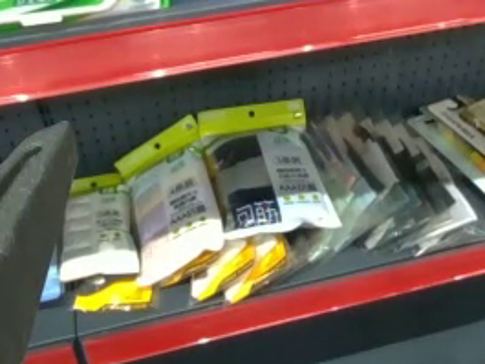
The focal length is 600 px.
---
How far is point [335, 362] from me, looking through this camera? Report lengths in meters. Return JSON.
{"answer_m": 1.069}
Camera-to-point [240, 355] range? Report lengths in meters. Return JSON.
{"answer_m": 1.081}
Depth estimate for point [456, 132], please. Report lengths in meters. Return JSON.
{"answer_m": 0.908}
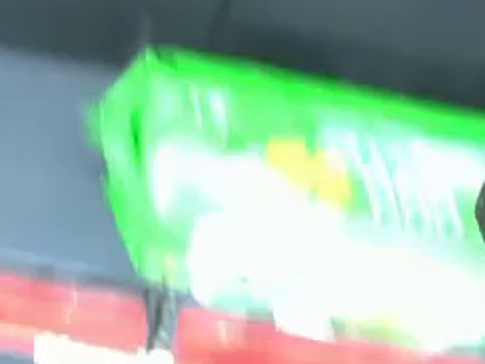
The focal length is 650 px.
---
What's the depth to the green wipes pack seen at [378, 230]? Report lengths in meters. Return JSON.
{"answer_m": 0.239}
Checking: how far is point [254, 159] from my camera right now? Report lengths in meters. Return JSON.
{"answer_m": 0.241}
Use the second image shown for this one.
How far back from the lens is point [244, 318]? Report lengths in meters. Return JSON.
{"answer_m": 0.310}
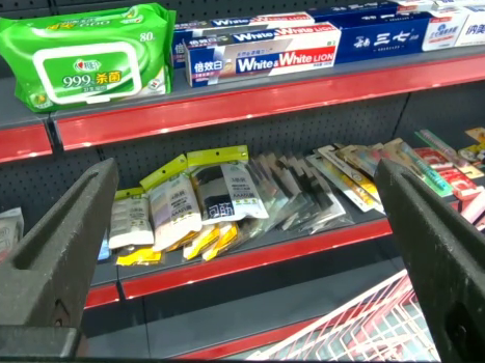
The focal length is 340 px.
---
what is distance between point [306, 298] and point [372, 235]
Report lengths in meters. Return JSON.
{"answer_m": 0.361}
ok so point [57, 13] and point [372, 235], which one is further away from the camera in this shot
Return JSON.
{"answer": "point [372, 235]"}
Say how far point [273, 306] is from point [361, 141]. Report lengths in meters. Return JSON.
{"answer_m": 0.556}
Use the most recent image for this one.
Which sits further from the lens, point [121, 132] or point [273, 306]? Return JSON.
{"answer": "point [273, 306]"}
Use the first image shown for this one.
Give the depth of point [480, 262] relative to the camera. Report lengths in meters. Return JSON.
{"answer_m": 0.778}
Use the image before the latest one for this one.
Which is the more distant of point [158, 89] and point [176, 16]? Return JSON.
{"answer": "point [176, 16]"}
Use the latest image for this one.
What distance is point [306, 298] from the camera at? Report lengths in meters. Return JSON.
{"answer_m": 1.064}
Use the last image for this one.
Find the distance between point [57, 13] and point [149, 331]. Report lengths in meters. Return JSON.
{"answer_m": 0.838}
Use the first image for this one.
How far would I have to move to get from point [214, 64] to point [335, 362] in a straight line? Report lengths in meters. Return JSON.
{"answer_m": 0.749}
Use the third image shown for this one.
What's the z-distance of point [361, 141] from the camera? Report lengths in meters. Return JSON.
{"answer_m": 1.033}
